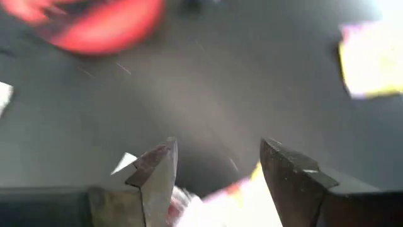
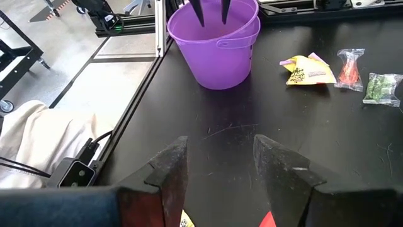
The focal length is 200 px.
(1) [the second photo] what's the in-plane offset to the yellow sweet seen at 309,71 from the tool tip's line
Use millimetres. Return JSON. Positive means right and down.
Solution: {"right_mm": 163, "down_mm": -4}
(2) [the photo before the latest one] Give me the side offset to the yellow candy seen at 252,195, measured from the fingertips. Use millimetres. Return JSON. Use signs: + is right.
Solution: {"right_mm": 38}
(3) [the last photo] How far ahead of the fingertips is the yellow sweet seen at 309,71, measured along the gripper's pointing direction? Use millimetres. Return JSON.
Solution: {"estimate_mm": 232}
